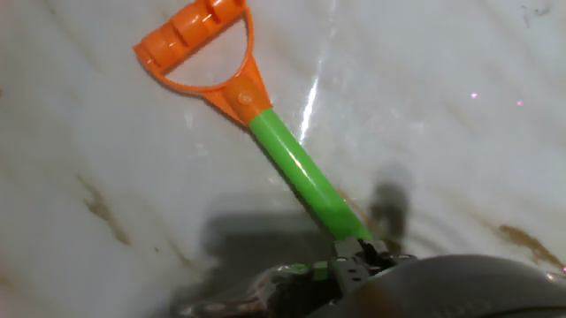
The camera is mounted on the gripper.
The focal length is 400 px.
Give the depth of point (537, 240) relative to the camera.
28.4 cm, roughly.
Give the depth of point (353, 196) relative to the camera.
27.7 cm, roughly.
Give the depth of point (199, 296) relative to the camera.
27.2 cm, roughly.
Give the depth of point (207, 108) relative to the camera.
27.0 cm, roughly.
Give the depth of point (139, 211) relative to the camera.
26.9 cm, roughly.
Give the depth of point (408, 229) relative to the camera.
27.9 cm, roughly.
